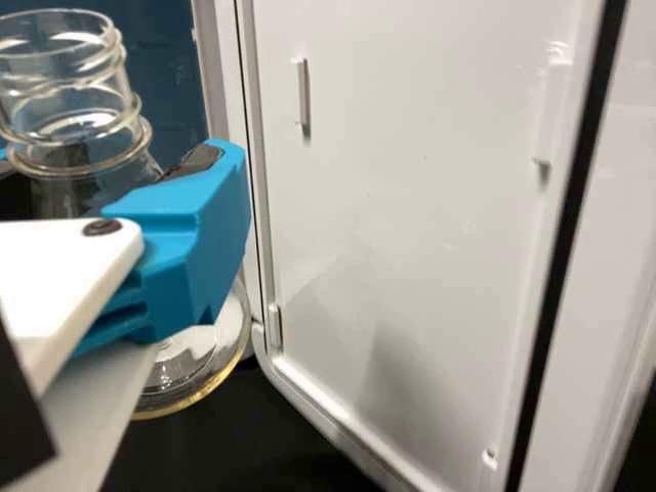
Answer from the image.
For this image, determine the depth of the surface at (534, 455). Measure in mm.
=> 192 mm
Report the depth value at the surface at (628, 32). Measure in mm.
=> 128 mm
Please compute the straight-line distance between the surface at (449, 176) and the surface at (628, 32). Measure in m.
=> 0.077 m
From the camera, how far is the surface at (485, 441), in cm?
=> 21.4 cm
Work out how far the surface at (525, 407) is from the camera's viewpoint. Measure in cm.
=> 19.1 cm
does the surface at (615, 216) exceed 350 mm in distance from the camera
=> Nope
